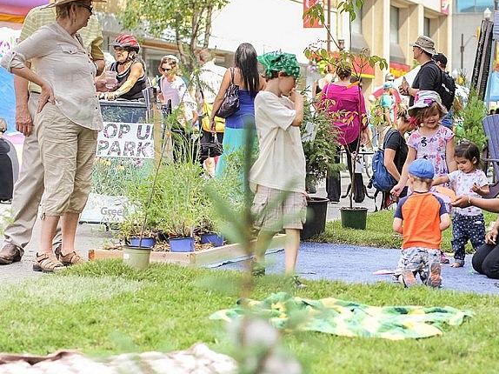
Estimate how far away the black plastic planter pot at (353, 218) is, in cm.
993.8
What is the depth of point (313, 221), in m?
9.164
